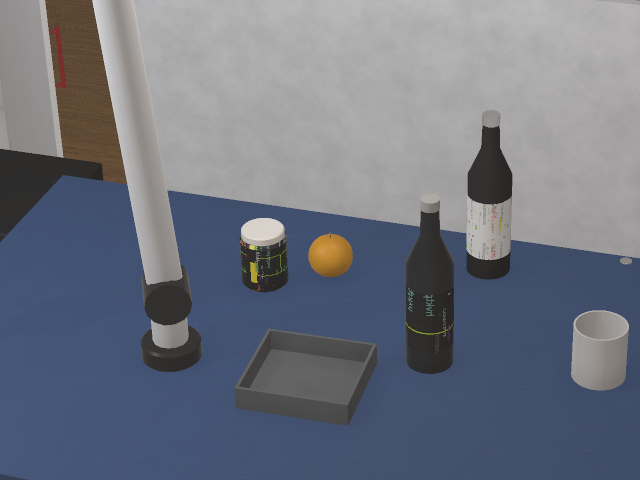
What's the z-distance of the tray at (306, 376) from the camera?
1: 5.10m
2: 2.90m
2
The mug at (599, 350) is how far from the camera?
1: 2.81m
2: 5.46m
1
From the camera, how far is pixel (294, 352)?
1: 1.86m
2: 1.17m
3: 2.96m
3
